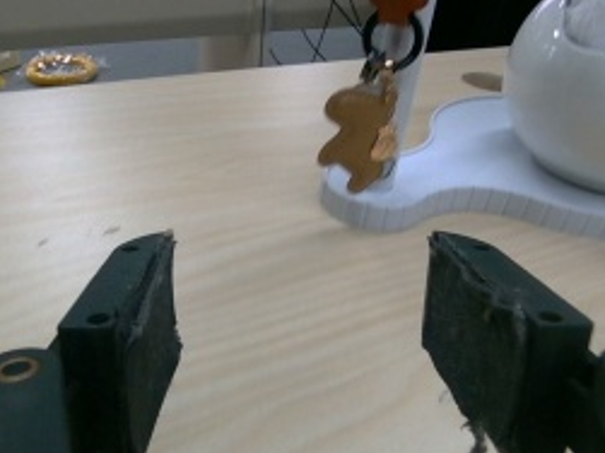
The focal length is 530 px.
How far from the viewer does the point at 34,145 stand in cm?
31.6

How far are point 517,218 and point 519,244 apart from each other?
25 millimetres

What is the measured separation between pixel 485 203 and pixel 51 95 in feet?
1.036

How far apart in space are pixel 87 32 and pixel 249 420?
5.077 feet

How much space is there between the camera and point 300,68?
0.479 m

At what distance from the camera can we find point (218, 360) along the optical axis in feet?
0.646

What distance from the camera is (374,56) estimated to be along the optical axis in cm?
25.1

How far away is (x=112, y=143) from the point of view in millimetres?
328

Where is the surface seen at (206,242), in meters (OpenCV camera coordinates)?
(-0.048, 0.008, 0.255)

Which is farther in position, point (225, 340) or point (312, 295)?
point (312, 295)

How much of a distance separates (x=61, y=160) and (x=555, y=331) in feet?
0.978

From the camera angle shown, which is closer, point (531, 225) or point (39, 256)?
point (39, 256)

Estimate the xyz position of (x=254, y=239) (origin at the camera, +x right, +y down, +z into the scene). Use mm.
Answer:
(-25, 7, 260)

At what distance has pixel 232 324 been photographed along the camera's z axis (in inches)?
8.40

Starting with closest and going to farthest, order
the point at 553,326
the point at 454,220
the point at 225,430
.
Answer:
the point at 553,326 < the point at 225,430 < the point at 454,220

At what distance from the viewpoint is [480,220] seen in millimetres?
297

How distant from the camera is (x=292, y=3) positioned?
1653 millimetres

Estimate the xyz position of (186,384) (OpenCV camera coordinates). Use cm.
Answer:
(-4.2, 5.7, 18.7)

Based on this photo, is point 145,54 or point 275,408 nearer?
point 275,408

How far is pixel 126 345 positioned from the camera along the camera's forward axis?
0.235ft

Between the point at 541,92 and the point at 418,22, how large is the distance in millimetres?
88

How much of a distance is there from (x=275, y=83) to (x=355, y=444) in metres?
0.333

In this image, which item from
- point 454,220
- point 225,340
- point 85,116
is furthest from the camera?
point 85,116
